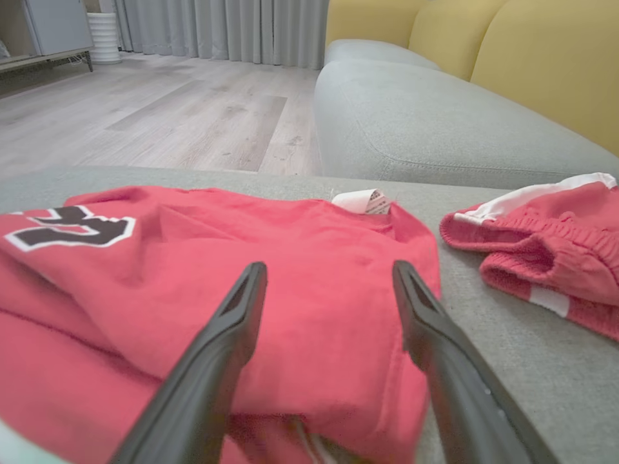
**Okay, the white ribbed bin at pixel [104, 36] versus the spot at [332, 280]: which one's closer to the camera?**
the spot at [332, 280]

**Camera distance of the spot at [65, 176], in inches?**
11.5 in

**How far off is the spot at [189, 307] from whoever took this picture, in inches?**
4.5 in

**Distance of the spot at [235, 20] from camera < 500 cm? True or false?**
true

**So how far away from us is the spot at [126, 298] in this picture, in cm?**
10.8 cm

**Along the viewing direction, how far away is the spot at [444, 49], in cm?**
165.0 cm

